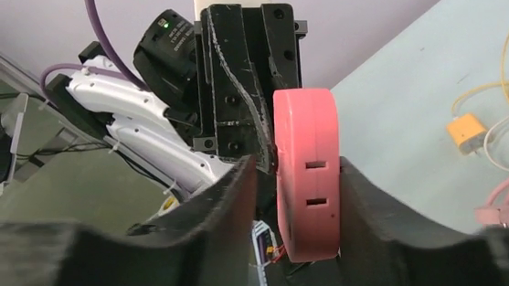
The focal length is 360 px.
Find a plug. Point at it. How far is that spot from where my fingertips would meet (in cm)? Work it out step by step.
Where the fingertips would meet: pixel (293, 164), depth: about 14.9 cm
Plug: pixel (466, 130), depth: about 47.2 cm
Ahead = object depth - fingertip depth = 47.2 - 14.9 = 32.3 cm
Right of the fingertips: about 22.7 cm
Down from the fingertips: about -0.8 cm
Distance = sqrt(ahead^2 + right^2 + down^2) = sqrt(32.3^2 + 22.7^2 + (-0.8)^2) = 39.5 cm
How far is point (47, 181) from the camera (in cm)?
170.0
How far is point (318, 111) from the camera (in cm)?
12.4
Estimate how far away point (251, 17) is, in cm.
24.2
